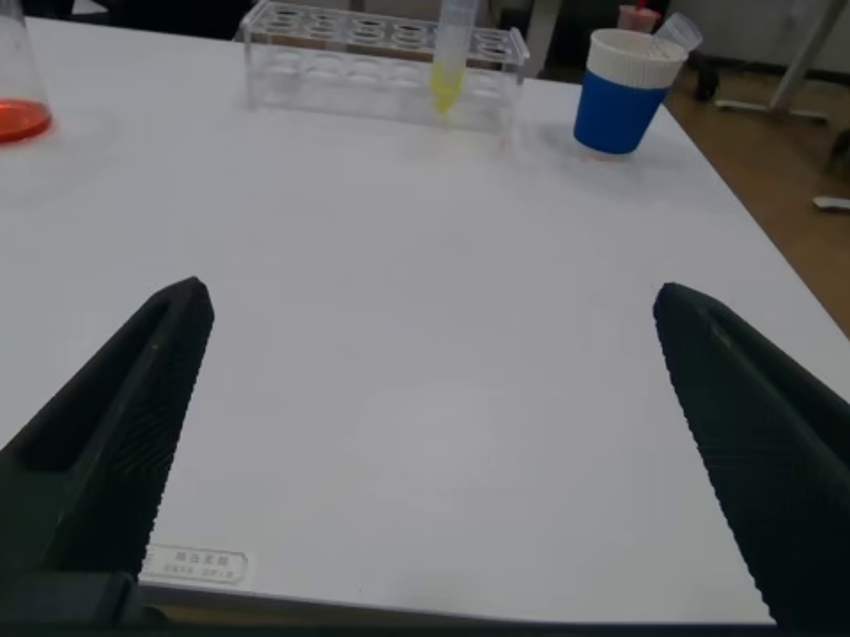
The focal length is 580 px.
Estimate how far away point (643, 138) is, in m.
0.55
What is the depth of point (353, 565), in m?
0.23
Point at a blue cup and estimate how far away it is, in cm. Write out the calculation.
Position in the image: (633, 62)
Edges: (616, 155), (641, 34)
Size in pixels = √((641 − 616)² + (155 − 34)²) = 124 px
Real size ≈ 10.3 cm
Distance = focal length × real size ÷ size in pixels = 580 × 10.3 ÷ 124 = 48.2 cm
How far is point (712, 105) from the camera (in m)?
2.72
